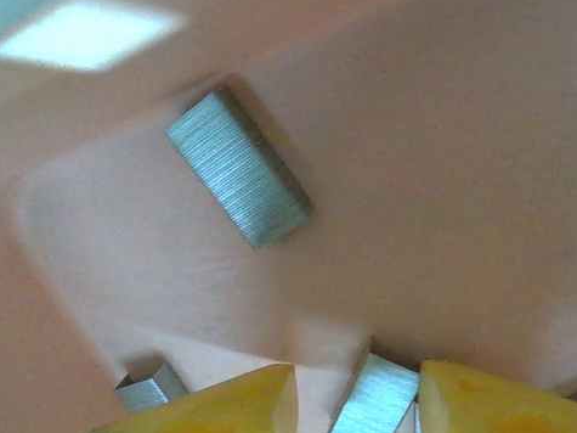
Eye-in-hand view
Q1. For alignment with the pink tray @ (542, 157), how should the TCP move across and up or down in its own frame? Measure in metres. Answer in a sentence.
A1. In gripper coordinates, pointing the fingers straight at the pink tray @ (542, 157) calls for a shift of 0.029 metres to the right and 0.046 metres up.

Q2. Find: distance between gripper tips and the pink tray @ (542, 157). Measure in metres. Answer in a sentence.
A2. From the fingertips, the distance to the pink tray @ (542, 157) comes to 0.055 metres.

